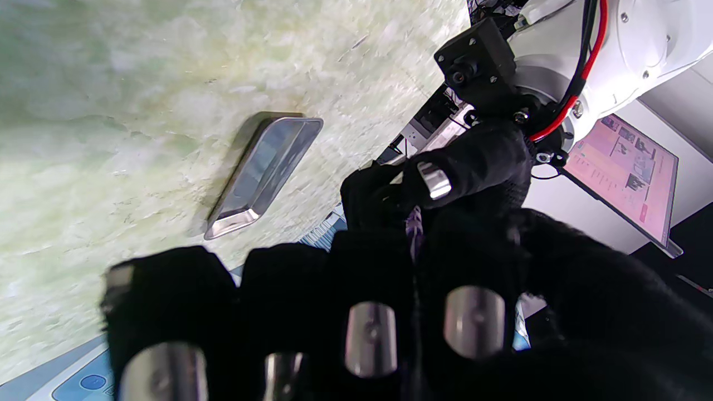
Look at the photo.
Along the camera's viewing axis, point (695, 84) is 100.5 inches out.
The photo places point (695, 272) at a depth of 107.4 inches.
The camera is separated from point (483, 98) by 8.2 inches.
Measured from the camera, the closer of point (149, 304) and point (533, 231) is point (149, 304).
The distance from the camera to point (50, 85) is 6.8 inches.
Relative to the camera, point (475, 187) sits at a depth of 5.7 inches.
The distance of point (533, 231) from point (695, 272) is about 161.0 inches.
